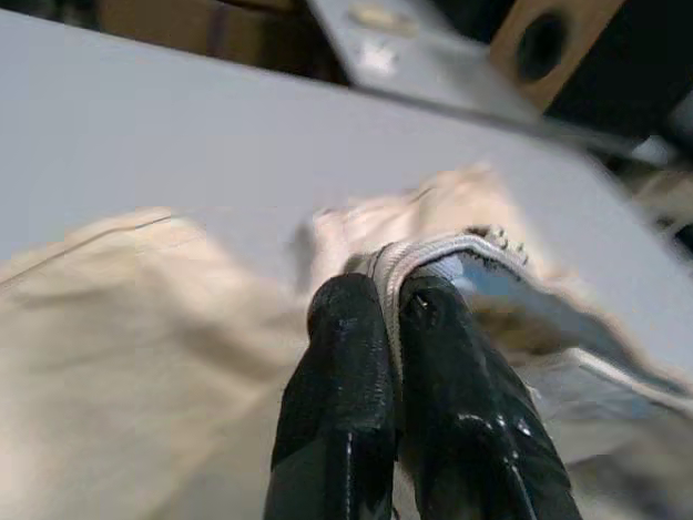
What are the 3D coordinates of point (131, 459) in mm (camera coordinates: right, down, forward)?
(-97, 90, 204)

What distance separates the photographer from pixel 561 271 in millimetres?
433

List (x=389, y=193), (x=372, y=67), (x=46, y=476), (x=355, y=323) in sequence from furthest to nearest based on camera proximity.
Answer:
(x=372, y=67), (x=389, y=193), (x=46, y=476), (x=355, y=323)

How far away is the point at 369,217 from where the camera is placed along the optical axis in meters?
0.39

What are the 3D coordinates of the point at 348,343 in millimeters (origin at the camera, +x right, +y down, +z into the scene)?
(0, 12, 67)

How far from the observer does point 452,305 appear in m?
0.07

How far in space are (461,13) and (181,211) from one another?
32.84 inches

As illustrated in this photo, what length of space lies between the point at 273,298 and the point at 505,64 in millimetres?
754

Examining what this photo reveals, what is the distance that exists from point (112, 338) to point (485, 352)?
229 millimetres

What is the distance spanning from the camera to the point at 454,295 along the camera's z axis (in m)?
0.08

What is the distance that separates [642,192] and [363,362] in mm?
1062

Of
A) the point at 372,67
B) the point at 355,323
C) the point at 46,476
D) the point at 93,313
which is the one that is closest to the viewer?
the point at 355,323

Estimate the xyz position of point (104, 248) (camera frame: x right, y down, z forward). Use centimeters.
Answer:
(-15.0, -0.7, 28.0)

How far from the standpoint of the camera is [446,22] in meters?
0.93

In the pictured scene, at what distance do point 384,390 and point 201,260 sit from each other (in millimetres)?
257

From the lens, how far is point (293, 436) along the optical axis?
2.38 inches

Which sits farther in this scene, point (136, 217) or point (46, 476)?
point (136, 217)

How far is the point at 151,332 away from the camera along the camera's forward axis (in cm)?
25.0

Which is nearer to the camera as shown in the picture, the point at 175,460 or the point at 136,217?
the point at 175,460

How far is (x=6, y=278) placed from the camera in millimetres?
247

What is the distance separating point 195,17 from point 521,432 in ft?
3.83

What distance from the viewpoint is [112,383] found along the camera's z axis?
0.23m

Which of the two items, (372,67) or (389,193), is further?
(372,67)
